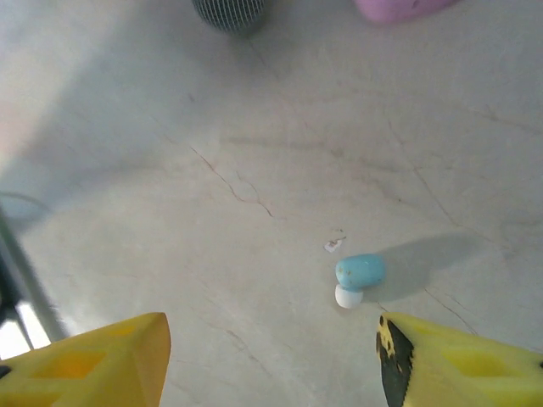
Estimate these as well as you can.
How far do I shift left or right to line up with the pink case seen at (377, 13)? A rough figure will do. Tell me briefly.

5 cm to the right, more or less.

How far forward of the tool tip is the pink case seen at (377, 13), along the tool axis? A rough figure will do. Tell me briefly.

The pink case seen at (377, 13): 13 cm.

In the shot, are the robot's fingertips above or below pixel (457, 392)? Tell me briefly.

The robot's fingertips appear above pixel (457, 392) in the shot.

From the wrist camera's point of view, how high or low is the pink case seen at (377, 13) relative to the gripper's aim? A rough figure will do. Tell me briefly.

9 cm up in the wrist view.

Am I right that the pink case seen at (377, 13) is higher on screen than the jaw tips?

Yes.

